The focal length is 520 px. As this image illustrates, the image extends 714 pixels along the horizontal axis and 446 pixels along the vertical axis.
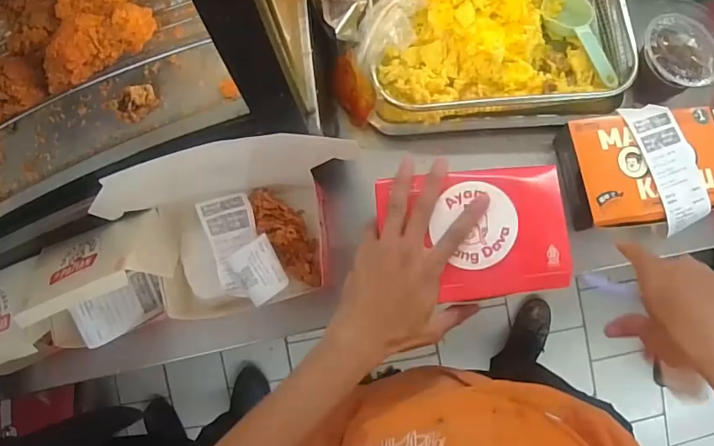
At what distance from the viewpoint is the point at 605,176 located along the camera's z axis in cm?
46.6

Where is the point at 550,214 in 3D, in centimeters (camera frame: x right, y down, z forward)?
(17.9, -1.1, 45.9)

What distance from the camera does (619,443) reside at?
15.55 inches

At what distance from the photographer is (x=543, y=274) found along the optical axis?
0.449m

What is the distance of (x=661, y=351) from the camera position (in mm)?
311

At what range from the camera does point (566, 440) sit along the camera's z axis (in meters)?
0.361

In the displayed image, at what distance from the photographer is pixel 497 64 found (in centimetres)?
52.3

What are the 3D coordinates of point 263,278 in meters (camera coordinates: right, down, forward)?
(-0.091, 0.050, 0.497)

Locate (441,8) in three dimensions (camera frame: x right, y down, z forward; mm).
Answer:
(80, -244, 546)

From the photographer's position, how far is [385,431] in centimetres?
42.9

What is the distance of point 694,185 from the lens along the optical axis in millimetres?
447

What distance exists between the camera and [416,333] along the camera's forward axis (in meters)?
0.460
